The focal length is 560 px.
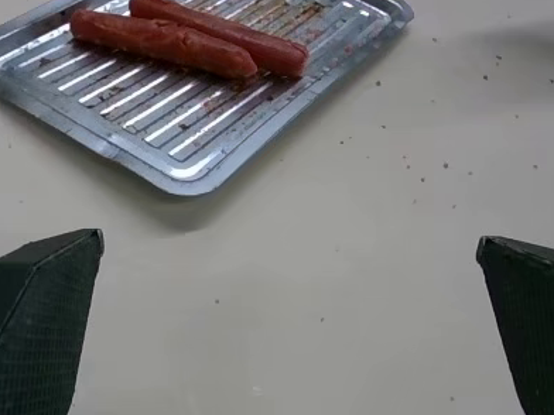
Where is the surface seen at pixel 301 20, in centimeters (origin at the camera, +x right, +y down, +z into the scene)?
(1.3, -10.8, 32.3)

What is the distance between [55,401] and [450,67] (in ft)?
0.99

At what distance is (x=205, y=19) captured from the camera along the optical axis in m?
0.28

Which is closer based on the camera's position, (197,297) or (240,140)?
(197,297)

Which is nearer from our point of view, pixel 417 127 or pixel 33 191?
pixel 33 191

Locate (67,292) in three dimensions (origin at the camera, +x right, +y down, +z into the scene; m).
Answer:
(-0.031, 0.013, 0.081)

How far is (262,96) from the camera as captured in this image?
0.27 m

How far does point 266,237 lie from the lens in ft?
0.70

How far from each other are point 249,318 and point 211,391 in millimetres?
29

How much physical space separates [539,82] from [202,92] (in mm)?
207

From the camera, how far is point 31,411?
6.7 cm

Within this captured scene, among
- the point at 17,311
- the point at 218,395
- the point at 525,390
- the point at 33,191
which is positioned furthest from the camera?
the point at 33,191

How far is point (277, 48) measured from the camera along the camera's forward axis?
10.86 inches

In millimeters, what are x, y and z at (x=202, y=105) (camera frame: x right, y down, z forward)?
(-35, -47, 255)

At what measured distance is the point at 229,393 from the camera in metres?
0.17

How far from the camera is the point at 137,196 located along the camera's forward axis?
213mm

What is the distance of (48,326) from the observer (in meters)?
0.07

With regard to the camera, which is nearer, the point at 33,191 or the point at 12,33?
the point at 33,191

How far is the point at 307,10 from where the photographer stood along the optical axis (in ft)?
1.09

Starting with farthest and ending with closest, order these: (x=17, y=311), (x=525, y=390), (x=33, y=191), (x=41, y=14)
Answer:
(x=41, y=14) > (x=33, y=191) > (x=525, y=390) > (x=17, y=311)

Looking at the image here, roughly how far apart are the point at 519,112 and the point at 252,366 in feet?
0.72

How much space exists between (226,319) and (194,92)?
0.395 feet
